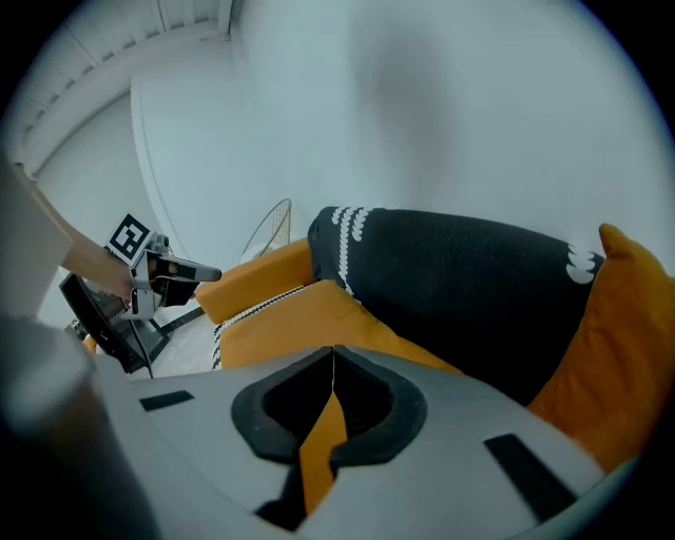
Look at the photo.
**What's the distance from my viewpoint to the spot at pixel [346, 239]? Round it. Use a full sentence.**
Relative to the camera, the spot at pixel [346, 239] sits at a depth of 51 cm.

**How much farther off is the spot at pixel [210, 244] than the spot at pixel [402, 175]? Round it. Use a full sentence.**
Compared with the spot at pixel [402, 175], the spot at pixel [210, 244] is farther from the lens by 83 cm.

**Estimate the camera's range to the spot at pixel [252, 126]. Round it. Use a full sentence.**
The z-distance from the camera to the spot at pixel [252, 126] is 100 cm.

**Now find how far the spot at pixel [346, 239] is from the spot at pixel [210, 244]. Round it. Use a full sentence.**
The real-world distance between the spot at pixel [210, 244] and the spot at pixel [346, 239] is approximately 128 cm.

